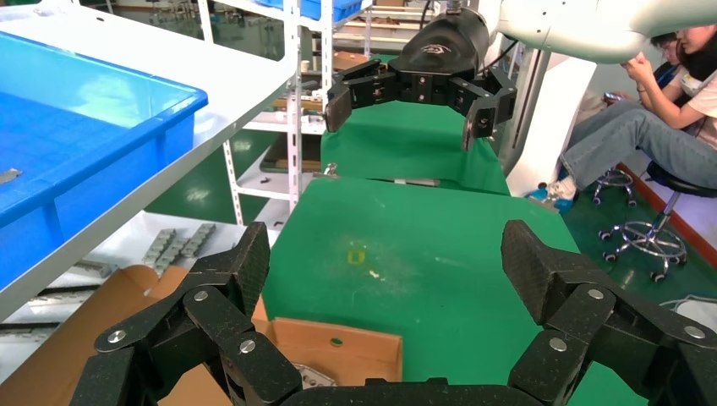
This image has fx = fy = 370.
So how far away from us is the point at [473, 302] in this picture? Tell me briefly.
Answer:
Looks like 23.8 inches.
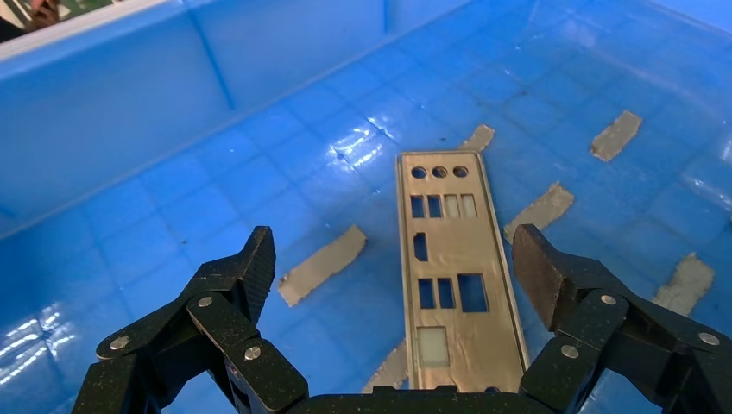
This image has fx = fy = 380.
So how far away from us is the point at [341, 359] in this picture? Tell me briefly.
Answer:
Looks like 8.0 inches.
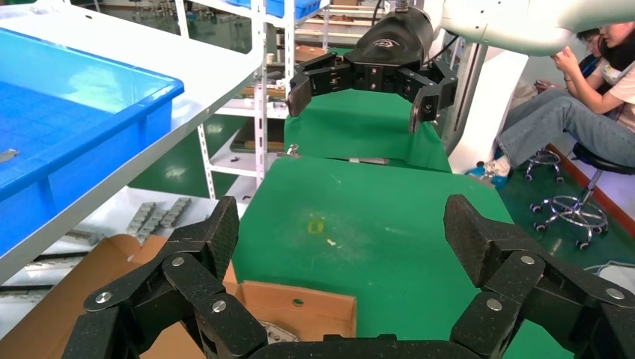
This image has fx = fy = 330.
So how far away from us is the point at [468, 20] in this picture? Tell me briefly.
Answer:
Looks like 20.5 inches.
